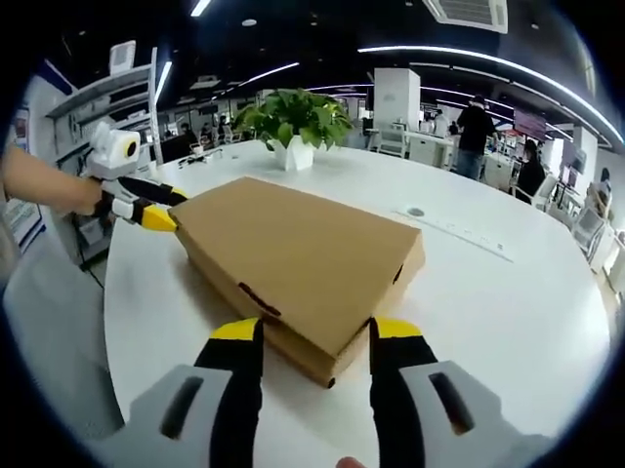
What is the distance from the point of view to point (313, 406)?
12.5 cm

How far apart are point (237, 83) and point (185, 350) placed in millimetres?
7040

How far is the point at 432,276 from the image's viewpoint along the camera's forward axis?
0.824 feet

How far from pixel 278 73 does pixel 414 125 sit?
13.484 feet

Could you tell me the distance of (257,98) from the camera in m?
5.573

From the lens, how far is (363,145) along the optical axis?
4455mm

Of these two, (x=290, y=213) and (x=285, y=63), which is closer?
(x=290, y=213)

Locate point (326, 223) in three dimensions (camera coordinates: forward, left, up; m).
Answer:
(0.188, -0.012, 0.006)

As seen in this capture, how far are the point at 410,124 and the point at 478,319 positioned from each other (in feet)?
18.240

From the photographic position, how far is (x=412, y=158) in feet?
8.775

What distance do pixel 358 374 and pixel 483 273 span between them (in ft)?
0.844

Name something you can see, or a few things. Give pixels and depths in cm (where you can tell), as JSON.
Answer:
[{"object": "white pot", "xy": [293, 146]}, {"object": "box", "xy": [303, 249], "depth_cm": 15.9}, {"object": "tabletop", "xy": [508, 312]}, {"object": "thin strip", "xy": [459, 234], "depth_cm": 34.0}]

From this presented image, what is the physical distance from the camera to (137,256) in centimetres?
29.0

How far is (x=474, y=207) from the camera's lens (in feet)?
1.491

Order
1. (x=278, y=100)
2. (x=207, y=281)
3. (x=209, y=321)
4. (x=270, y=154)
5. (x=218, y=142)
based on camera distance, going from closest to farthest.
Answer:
(x=209, y=321)
(x=207, y=281)
(x=278, y=100)
(x=270, y=154)
(x=218, y=142)

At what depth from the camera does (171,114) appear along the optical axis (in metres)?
4.483

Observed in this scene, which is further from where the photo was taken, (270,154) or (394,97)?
(394,97)

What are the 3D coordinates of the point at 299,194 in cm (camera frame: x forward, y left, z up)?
(24.4, 1.6, 4.3)
